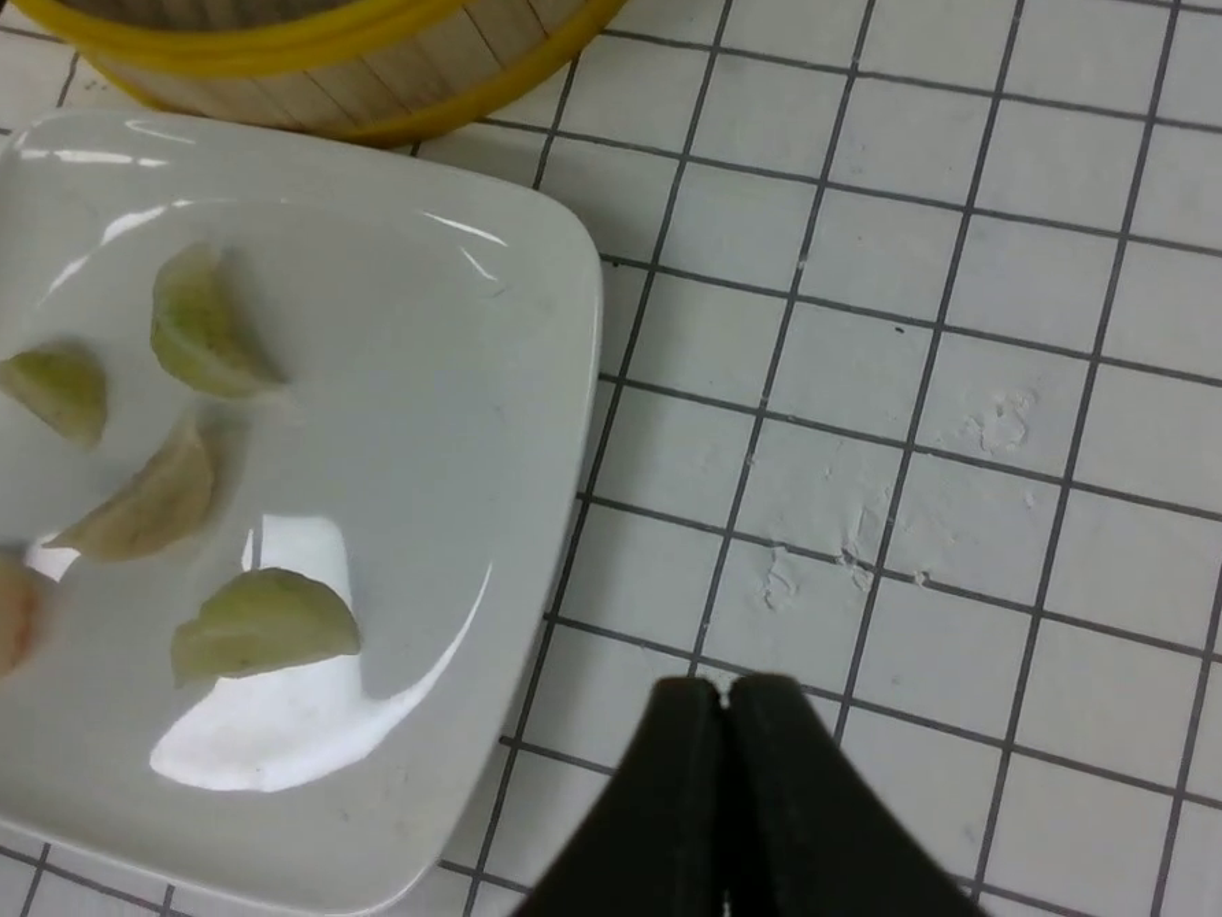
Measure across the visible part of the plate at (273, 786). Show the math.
Physical size ≈ 23.9 cm
Opposite edges: (101, 854), (343, 146)
Size in pixels = √((343 - 101)² + (854 - 146)²) = 748 px
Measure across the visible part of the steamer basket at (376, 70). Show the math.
Physical size ≈ 16.4 cm
Opposite edges: (65, 38), (589, 38)
Size in pixels = 589 - 65 = 524 px
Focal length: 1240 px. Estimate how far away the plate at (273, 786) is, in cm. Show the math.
Depth = focal length × physical size / size in pixels = 1240 × 23.9 / 748 = 39.6 cm
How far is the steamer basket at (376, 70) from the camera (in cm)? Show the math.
Depth = focal length × physical size / size in pixels = 1240 × 16.4 / 524 = 38.8 cm
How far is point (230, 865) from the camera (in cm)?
38.5
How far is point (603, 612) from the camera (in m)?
0.387
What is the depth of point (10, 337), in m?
0.439
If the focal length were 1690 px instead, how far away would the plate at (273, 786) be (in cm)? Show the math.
Depth = focal length × physical size / size in pixels = 1690 × 23.9 / 748 = 54.0 cm
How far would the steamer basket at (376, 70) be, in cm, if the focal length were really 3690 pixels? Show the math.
Depth = focal length × physical size / size in pixels = 3690 × 16.4 / 524 = 115.5 cm
